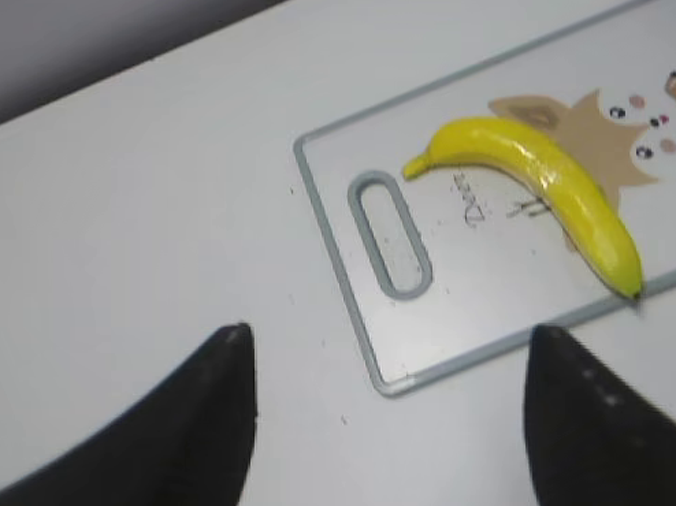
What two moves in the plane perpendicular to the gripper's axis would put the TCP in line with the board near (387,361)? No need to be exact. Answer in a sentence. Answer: The gripper should go 0.01 metres to the right and 0.19 metres down.
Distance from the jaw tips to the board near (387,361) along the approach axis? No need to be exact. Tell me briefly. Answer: Roughly 0.28 metres ahead of the tips.
